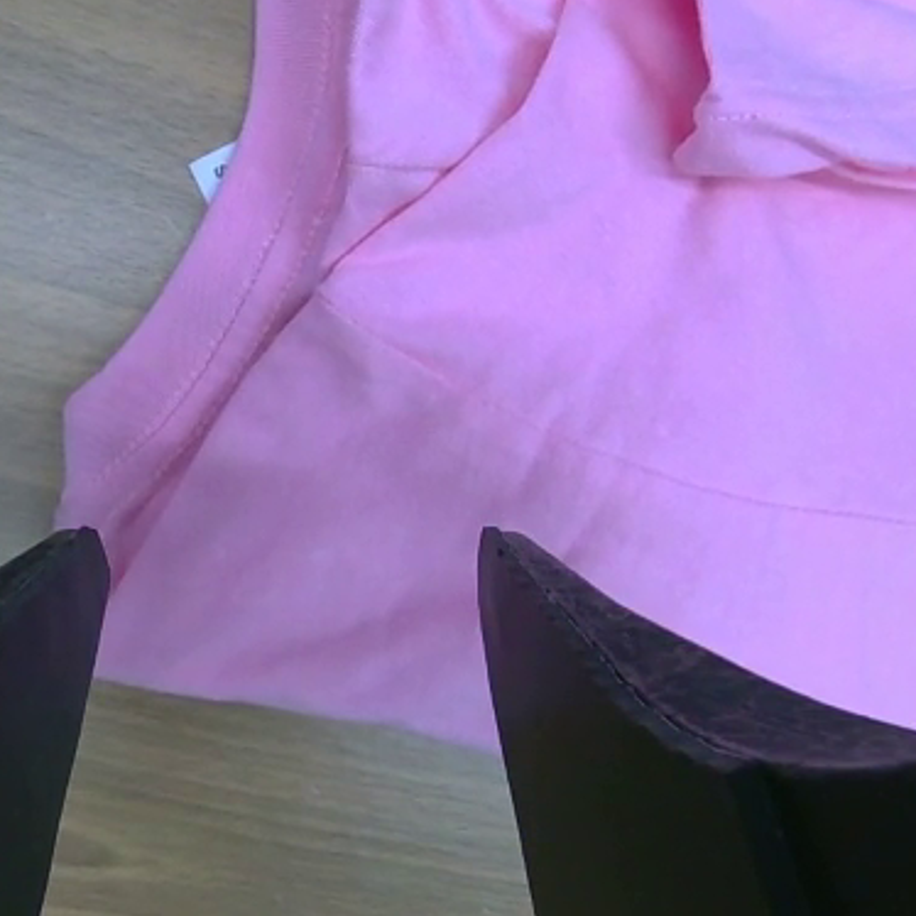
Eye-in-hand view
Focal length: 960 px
Which side should I shove the white label @ column 209, row 167 from, right or left, so it slides out of the frame across the more distant side edge?
[A] left
[B] right
[A] left
If the pink cloth @ column 655, row 229 were dragged vertically to the bottom of the photo, would the bottom-left quarter contain it?
[A] yes
[B] no
[B] no
Pushing the pink cloth @ column 655, row 229 leftward: does that bring it nearer the image centre?
[A] yes
[B] no
[A] yes
